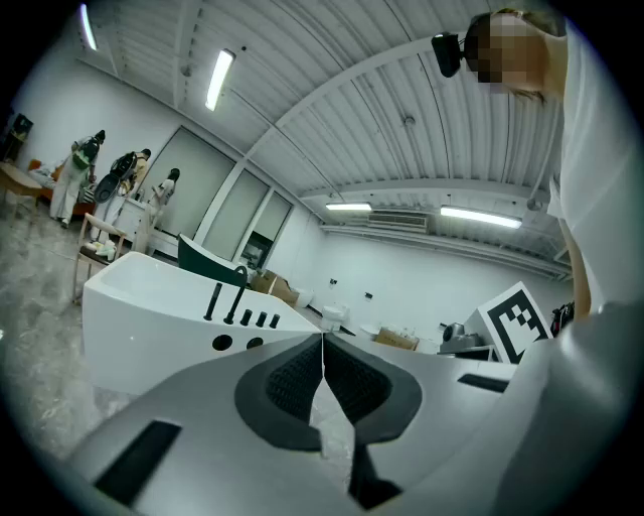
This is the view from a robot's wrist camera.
Which is further off, point (410, 318) or point (288, 335)?
Answer: Point (410, 318)
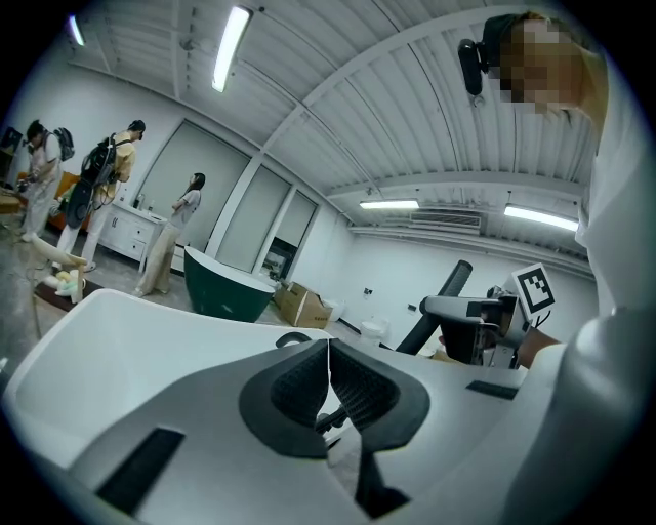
Which is further off, point (215, 200) or point (436, 283)?
Answer: Point (436, 283)
